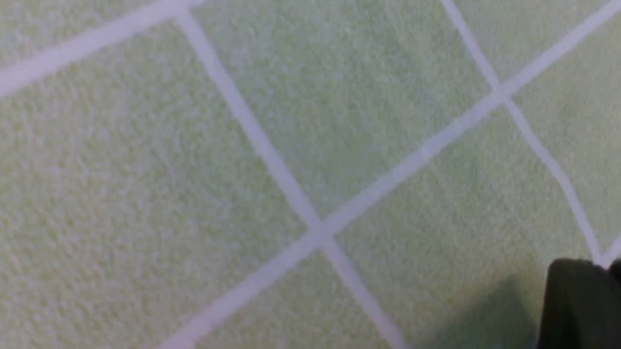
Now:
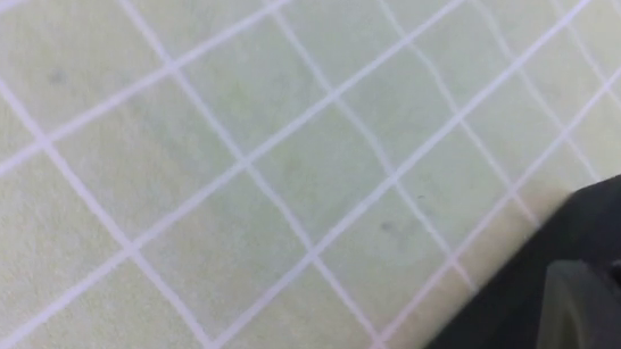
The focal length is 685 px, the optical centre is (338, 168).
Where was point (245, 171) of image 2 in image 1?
[502, 110]
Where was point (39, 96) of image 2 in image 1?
out of view
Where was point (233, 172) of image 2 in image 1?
[485, 110]
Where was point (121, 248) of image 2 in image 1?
[301, 231]
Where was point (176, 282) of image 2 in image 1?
[390, 305]
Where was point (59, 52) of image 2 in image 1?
out of view
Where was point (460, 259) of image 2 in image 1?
out of view
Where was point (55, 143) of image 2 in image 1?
[197, 11]
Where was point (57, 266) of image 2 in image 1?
[186, 258]
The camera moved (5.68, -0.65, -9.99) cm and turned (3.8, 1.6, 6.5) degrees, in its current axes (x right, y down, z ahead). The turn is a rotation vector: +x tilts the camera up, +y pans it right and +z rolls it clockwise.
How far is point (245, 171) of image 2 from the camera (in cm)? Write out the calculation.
In image 1: (502, 110)
Lens distortion: small
Without the rotation = (502, 110) rotated by (-3.8, -1.6, -6.5) degrees = (476, 139)
Shift in x = 476 - 245 = 231 px
Pixels from centre = 476 - 338 = 138 px
Depth = (focal length * move right - pixels from centre * move ahead) / shift = (685 * 5.68 - 138 * (-9.99)) / 231 = (3890.8 - (-1378.62)) / 231 = 5269.42 / 231 = 22.8 cm
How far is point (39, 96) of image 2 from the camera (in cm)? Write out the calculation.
In image 1: out of view, so can't triangulate
Depth by eye: about 20.2 cm
